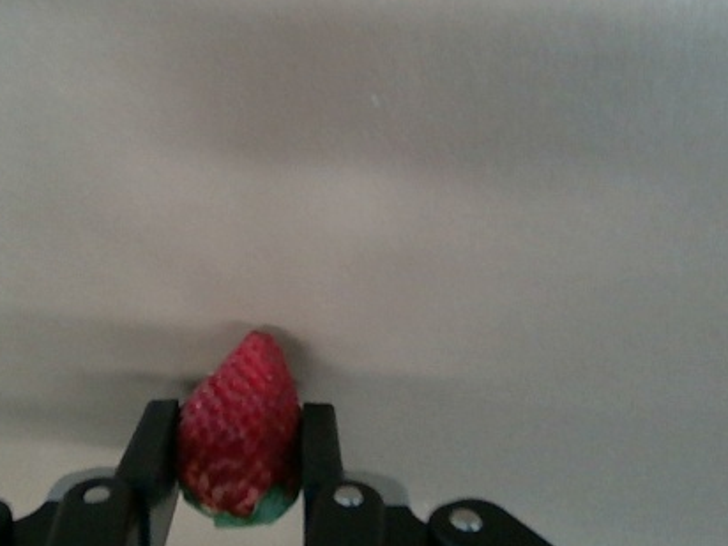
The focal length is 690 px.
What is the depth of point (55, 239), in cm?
15.1
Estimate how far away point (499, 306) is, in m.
0.156
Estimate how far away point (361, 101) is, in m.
0.140
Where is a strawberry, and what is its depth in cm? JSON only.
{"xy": [239, 421], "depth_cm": 14.0}
